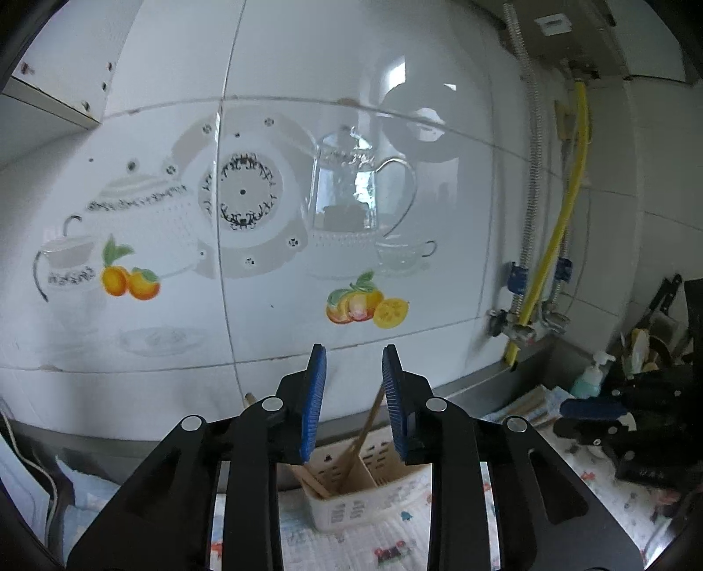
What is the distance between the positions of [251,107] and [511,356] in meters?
0.539

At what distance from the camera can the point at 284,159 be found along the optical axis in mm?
211

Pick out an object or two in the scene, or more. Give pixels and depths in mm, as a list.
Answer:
- cream plastic utensil holder (351, 496): 191 mm

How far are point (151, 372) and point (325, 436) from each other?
0.701ft

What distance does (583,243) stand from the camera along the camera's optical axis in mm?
429

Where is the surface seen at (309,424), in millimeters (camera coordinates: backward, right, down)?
(-79, -14, 46)

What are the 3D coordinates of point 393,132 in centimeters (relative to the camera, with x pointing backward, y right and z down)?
(-24.2, 3.9, -15.3)

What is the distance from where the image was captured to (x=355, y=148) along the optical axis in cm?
23.3

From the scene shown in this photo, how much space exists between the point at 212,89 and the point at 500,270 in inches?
16.69

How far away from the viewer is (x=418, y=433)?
6.7 centimetres

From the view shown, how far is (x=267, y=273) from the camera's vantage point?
23.6 centimetres

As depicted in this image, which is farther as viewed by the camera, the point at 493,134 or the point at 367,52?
the point at 493,134

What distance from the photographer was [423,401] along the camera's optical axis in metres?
0.080

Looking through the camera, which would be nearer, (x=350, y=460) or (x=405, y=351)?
(x=350, y=460)

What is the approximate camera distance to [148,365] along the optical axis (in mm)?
207

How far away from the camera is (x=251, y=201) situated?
212 mm

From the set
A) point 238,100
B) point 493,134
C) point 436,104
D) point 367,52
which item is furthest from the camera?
point 493,134

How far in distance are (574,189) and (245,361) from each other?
19.16 inches
